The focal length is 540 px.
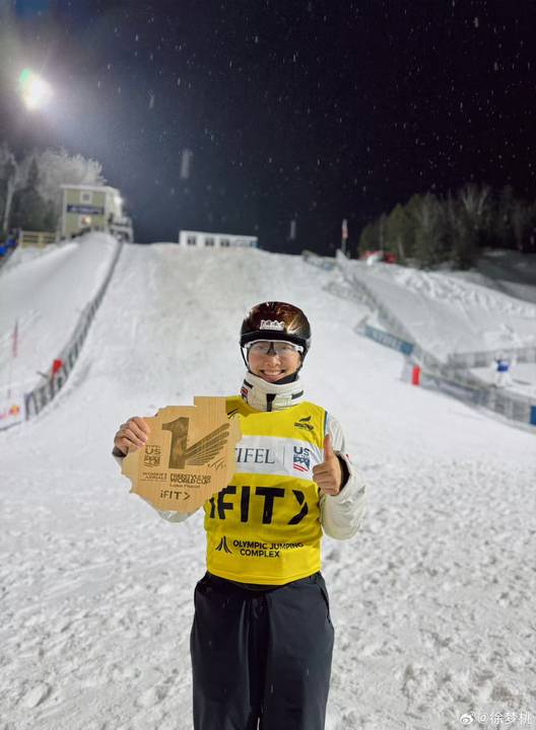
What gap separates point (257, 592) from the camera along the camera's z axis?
2111 millimetres

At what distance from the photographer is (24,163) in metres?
20.7

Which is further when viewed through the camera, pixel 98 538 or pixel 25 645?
pixel 98 538

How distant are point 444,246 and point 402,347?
4612 cm

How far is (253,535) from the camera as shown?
7.03 ft

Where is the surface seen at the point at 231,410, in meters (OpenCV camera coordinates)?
(-0.16, 0.19, 2.32)

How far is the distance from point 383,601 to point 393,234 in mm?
73806

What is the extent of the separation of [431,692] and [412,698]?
16 centimetres

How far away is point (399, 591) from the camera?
5.54m

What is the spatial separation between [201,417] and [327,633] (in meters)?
0.99

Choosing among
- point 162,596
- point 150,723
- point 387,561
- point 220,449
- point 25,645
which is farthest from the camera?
point 387,561

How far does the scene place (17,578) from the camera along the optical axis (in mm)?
5664

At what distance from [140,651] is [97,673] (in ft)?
1.35

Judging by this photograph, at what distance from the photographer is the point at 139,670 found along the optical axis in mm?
3990

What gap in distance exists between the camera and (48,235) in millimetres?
48438

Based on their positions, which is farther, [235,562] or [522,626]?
[522,626]

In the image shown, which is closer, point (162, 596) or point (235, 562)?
point (235, 562)

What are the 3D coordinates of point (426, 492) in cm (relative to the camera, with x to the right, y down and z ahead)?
(292, 234, 991)

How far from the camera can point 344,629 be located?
15.5 ft

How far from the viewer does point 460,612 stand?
5055 mm

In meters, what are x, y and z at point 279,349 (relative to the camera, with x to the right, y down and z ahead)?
(0.05, -0.07, 2.37)

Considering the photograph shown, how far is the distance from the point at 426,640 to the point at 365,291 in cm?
3169

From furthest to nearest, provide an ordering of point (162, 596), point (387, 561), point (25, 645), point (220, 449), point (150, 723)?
point (387, 561), point (162, 596), point (25, 645), point (150, 723), point (220, 449)
